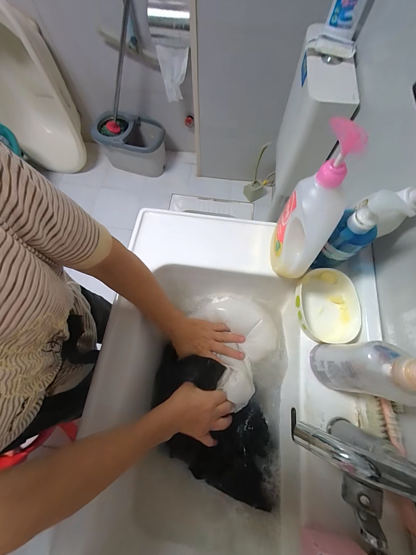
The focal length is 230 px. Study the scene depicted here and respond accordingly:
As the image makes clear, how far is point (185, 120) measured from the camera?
1500mm

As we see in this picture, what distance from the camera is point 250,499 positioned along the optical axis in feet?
1.35

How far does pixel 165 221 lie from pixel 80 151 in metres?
1.59

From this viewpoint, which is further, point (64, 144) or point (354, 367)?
point (64, 144)

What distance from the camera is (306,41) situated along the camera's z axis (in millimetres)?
586

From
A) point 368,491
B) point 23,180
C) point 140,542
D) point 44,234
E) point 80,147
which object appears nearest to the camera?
point 23,180

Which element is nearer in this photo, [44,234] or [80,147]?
[44,234]

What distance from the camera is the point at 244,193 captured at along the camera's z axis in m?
1.55

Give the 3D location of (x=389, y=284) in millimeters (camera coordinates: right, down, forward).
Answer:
(339, 13, 424)

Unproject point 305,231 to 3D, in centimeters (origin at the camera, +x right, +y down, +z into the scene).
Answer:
(15.2, -7.1, 35.3)

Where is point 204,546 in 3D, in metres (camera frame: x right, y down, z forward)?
(-0.006, 0.479, 0.404)

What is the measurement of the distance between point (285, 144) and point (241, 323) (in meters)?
0.71

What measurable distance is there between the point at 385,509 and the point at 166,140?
2.01 meters

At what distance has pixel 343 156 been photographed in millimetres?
288

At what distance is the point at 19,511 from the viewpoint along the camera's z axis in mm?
213

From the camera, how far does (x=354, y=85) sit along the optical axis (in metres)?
0.66

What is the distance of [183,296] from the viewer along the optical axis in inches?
22.08

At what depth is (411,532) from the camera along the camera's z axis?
30.3 cm

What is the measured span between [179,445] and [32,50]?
6.030 ft

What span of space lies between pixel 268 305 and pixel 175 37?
4.602 feet

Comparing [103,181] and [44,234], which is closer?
[44,234]

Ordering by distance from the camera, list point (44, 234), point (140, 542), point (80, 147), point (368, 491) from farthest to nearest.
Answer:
point (80, 147)
point (140, 542)
point (368, 491)
point (44, 234)

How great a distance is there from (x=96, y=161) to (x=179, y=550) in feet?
6.69
